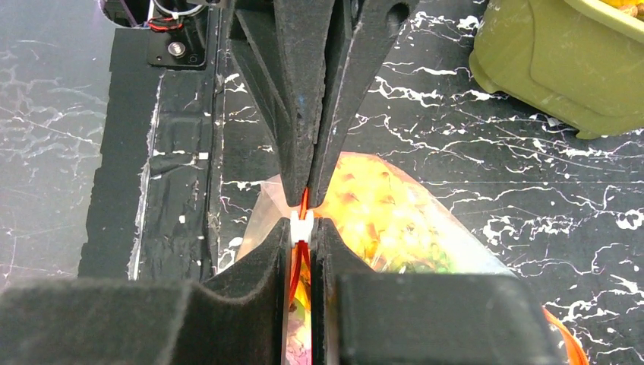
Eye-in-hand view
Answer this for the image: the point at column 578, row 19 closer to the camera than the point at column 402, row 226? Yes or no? no
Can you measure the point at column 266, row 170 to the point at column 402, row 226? ~23.2 cm
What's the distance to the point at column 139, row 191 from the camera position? ~35.3 cm
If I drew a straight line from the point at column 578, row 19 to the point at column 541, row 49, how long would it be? ~4.8 cm
